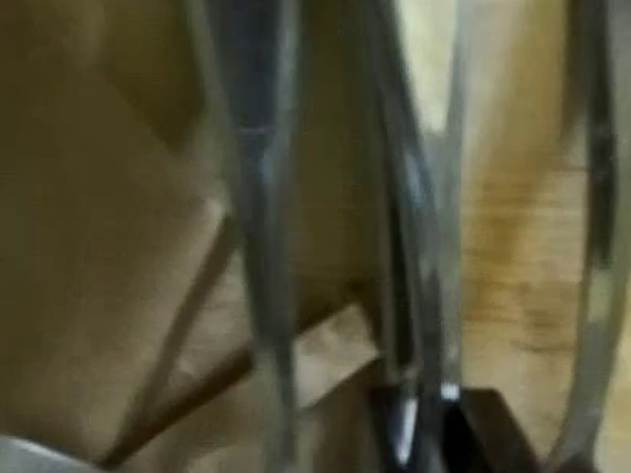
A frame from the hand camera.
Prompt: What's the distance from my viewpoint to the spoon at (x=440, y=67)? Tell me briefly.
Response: About 16.2 centimetres.

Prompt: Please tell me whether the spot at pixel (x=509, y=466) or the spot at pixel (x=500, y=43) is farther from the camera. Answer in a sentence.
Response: That would be the spot at pixel (x=500, y=43).

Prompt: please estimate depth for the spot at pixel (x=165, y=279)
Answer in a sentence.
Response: The spot at pixel (x=165, y=279) sits about 17.4 centimetres away.

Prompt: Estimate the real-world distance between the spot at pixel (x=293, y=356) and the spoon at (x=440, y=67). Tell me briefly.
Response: Best guess: 5.5 centimetres.

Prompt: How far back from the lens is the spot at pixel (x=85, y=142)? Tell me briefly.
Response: Approximately 16.7 centimetres.

